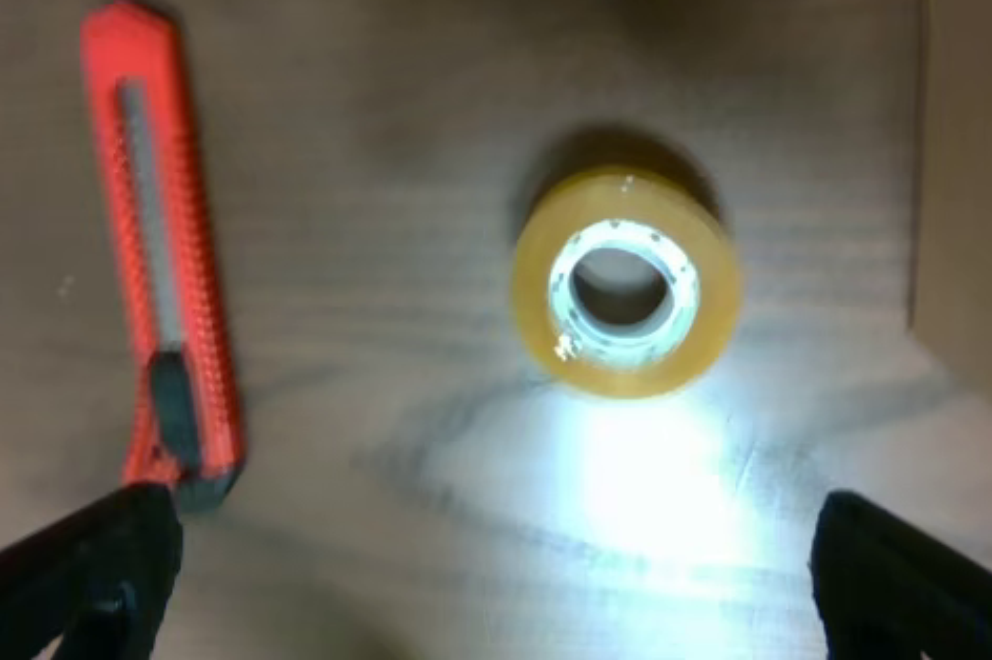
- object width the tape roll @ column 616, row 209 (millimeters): 54
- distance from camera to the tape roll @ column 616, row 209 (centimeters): 16
